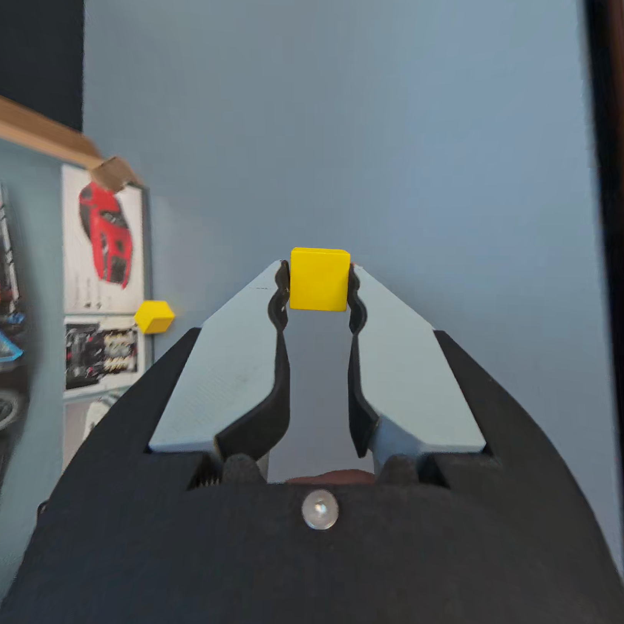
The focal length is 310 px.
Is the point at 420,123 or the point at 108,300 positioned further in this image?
the point at 108,300

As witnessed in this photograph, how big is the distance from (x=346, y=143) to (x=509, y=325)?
0.178 metres

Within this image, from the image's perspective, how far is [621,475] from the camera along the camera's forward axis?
0.529 ft

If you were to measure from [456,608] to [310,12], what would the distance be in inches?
14.41

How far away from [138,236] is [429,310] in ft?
1.081

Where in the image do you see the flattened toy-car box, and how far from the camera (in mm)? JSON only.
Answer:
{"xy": [102, 279], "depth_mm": 322}

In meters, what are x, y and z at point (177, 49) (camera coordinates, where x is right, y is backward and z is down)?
(-0.155, -0.344, -0.306)

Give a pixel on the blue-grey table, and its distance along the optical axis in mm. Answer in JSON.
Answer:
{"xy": [429, 128], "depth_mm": 205}

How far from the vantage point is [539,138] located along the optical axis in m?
0.173

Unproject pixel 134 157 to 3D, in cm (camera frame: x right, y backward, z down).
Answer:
(-22.6, -38.9, -20.0)

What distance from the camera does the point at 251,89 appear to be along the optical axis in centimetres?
28.8

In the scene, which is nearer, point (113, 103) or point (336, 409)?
point (336, 409)

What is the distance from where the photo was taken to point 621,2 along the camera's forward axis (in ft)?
0.501

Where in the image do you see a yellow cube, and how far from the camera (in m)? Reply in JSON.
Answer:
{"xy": [319, 281], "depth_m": 0.131}

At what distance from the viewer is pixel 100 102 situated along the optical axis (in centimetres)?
43.2

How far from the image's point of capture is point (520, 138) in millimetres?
178

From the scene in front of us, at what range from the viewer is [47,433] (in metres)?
0.277

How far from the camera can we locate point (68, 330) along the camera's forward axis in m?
0.293

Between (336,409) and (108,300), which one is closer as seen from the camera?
(336,409)

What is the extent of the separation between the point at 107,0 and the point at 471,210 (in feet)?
1.956
